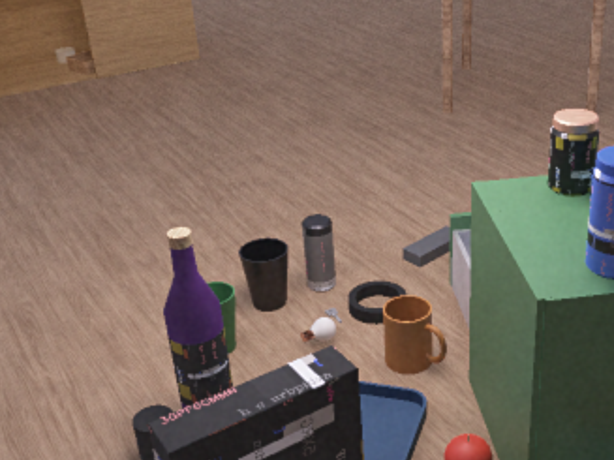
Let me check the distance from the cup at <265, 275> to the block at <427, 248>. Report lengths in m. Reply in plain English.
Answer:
Measured in 3D, the distance from the cup at <265, 275> to the block at <427, 248> is 0.33 metres.
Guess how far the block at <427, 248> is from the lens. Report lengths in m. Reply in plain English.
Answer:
Looking through the camera, the block at <427, 248> is about 1.61 metres away.
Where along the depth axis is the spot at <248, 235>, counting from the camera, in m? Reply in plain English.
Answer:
The distance from the camera to the spot at <248, 235> is 1.77 metres.
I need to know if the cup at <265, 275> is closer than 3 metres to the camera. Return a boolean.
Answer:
true
